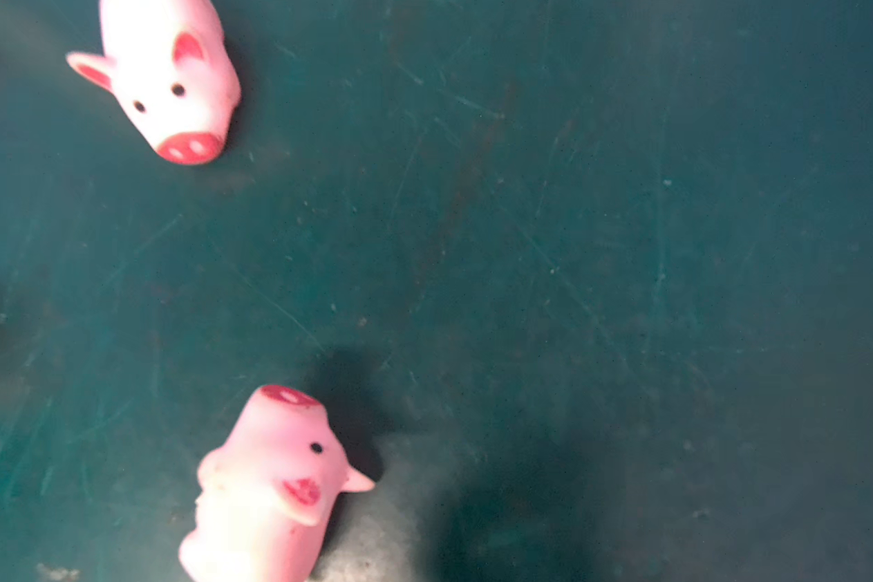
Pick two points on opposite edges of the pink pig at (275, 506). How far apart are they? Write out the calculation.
Actual size ≈ 3.2 cm
Endpoints: (204, 458), (323, 539)
Size in pixels = sqrt((323 - 204)^2 + (539 - 458)^2) = 144 px
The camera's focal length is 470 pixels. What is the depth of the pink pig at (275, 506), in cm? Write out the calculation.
Distance = focal length * actual size / size in pixels = 470 * 3.2 / 144 = 10.4 cm
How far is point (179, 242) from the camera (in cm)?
13.8
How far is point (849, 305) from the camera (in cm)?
10.8
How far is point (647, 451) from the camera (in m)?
0.112
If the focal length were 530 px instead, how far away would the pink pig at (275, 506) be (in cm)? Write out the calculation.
Distance = focal length * actual size / size in pixels = 530 * 3.2 / 144 = 11.8 cm
